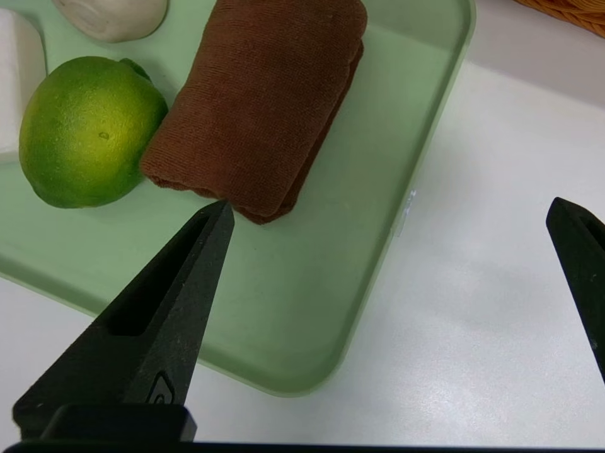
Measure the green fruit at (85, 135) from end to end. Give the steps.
True size ≈ 8.0 cm
Edge pixels: (59, 206), (114, 61)
Size in the image = √((114 − 59)² + (206 − 61)²) = 155 px
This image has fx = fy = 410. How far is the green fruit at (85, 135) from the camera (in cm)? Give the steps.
Distance from the camera = focal length × true size ÷ size in the image = 410 × 8.0 ÷ 155 = 21.2 cm
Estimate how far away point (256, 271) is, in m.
0.248
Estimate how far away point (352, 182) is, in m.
0.247
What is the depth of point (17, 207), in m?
0.257
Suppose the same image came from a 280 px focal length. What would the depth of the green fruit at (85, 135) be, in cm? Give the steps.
Distance from the camera = focal length × true size ÷ size in the image = 280 × 8.0 ÷ 155 = 14.5 cm
